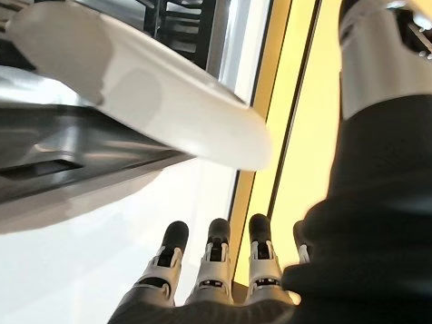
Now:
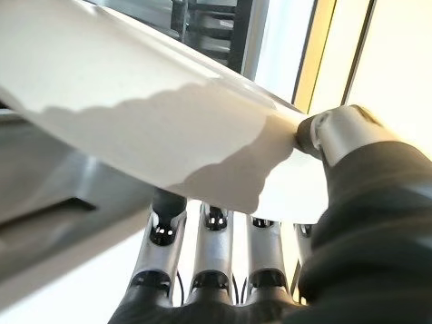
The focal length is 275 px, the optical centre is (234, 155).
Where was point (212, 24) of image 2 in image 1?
[180, 29]
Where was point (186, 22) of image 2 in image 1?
[157, 25]
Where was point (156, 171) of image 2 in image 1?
[140, 107]
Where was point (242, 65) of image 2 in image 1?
[206, 67]
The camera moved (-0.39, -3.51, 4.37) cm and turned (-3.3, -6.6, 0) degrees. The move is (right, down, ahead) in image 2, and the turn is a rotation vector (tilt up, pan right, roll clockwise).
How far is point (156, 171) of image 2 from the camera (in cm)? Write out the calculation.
In image 1: (140, 107)
Lens distortion: small
Corrected for the turn = (140, 107) rotated by (3.3, 6.6, 0) degrees = (173, 92)
Shift in y = 92 - 171 = -79 px
Pixels from centre = 92 - 155 = -63 px
Depth = (focal length * move down - pixels from centre * move ahead) / shift = (275 * (-3.51) - (-63) * 4.37) / (-79) = (-965.25 - (-275.31)) / (-79) = -689.94 / (-79) = 8.7 cm
